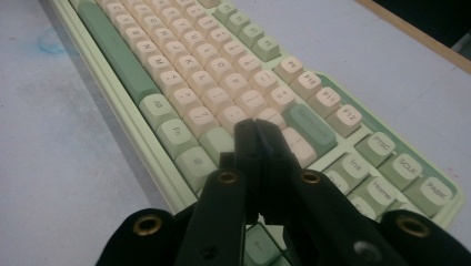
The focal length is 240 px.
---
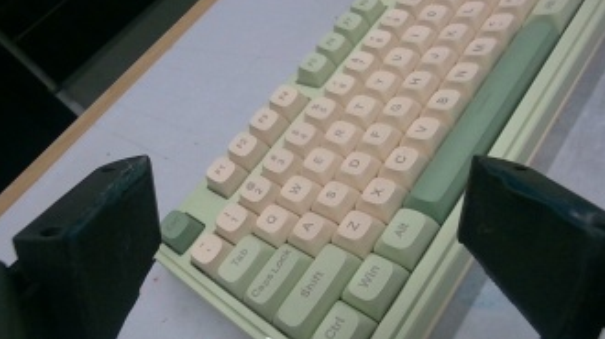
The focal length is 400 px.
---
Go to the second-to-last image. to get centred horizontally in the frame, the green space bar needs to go right.
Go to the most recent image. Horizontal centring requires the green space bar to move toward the left.
